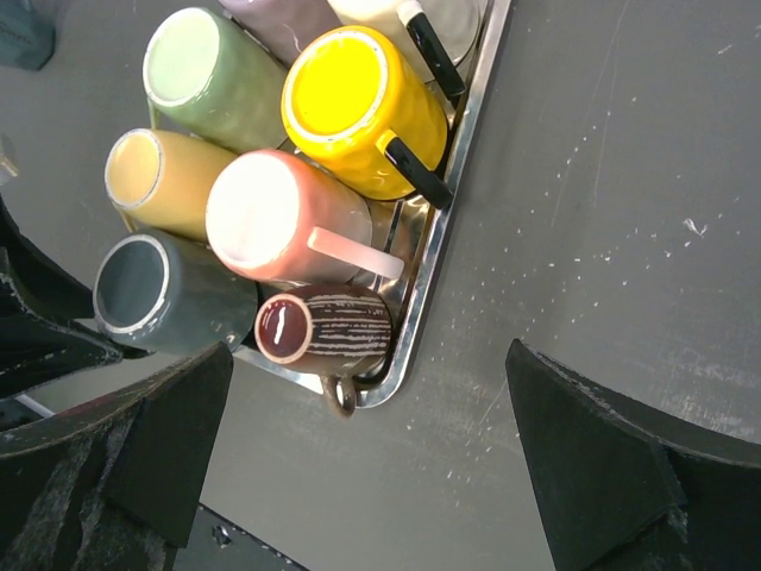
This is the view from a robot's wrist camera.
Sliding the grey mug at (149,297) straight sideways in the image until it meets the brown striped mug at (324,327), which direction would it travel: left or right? right
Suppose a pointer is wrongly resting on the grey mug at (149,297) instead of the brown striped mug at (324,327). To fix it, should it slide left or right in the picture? right
